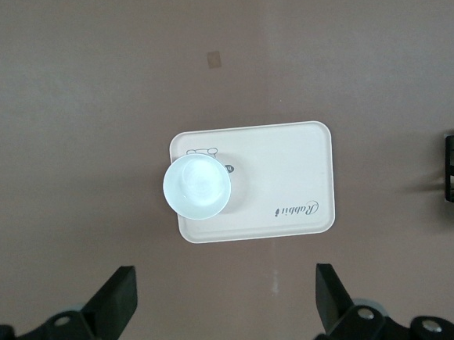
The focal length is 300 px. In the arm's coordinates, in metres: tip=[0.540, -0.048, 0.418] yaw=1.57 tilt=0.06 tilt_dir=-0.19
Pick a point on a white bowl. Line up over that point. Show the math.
White bowl: at (196, 185)
Where the gripper would land: (243, 156)
Error right in the picture ≈ -0.091 m
Error up in the picture ≈ -0.052 m
Picture right, in the arm's axes = (cos(yaw), sin(yaw)) = (cos(1.57), sin(1.57)) = (0.001, 1.000)
Picture up, in the arm's axes = (-sin(yaw), cos(yaw)) = (-1.000, 0.001)
Move = error right × picture right + error up × picture up = -0.091 × (0.001, 1.000) + (-0.052) × (-1.000, 0.001) = (0.052, -0.091) m
Goal = tip + move = (0.540, -0.048) + (0.052, -0.091) = (0.592, -0.139) m
Distance to move = √(0.052² + (-0.091)²) = 0.105 m
Lined up to begin with (within 0.02 m)? 0.105 ≥ 0.02, so no
